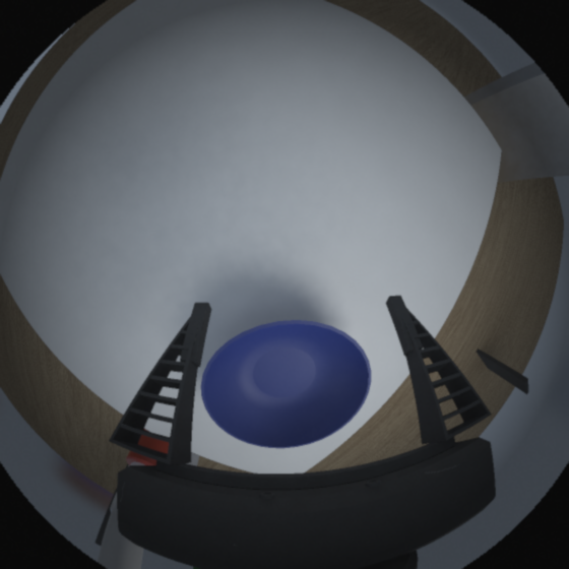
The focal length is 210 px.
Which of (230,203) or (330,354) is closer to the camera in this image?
(230,203)

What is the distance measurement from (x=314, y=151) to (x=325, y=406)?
0.27 metres

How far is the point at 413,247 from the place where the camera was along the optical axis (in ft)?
0.66

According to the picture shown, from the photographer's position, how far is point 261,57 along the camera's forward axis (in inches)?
5.44

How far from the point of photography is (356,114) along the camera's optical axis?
6.51 inches

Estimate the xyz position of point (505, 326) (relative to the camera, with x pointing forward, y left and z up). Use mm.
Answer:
(1183, -2173, -415)

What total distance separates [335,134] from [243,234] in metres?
0.14

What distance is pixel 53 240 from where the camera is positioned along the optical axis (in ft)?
0.49

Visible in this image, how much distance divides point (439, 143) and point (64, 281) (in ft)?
1.74

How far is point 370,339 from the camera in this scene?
0.711 ft

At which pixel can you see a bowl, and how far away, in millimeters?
[286,383], 212 millimeters

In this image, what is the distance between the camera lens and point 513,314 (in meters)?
1.18

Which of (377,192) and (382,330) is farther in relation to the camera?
(382,330)

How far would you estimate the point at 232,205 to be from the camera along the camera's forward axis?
175mm

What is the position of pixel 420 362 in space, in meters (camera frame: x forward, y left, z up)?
(0.080, -0.064, -0.037)

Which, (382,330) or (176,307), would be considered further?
(382,330)

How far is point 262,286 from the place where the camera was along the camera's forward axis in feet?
0.63

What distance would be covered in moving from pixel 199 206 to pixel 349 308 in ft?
0.58
